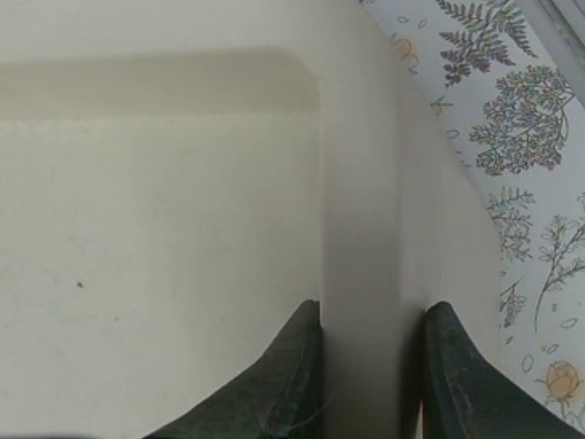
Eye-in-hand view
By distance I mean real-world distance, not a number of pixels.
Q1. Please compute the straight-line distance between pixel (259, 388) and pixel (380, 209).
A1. 4.1 cm

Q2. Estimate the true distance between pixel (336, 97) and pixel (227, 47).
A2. 2.3 cm

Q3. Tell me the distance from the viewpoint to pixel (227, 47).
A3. 13.2 cm

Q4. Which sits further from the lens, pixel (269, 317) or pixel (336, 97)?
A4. pixel (269, 317)

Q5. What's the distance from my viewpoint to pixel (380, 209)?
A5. 12.2 cm

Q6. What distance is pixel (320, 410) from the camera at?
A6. 12.0 cm

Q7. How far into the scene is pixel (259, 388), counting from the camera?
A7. 9.6 cm

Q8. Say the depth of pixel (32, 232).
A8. 18.4 cm

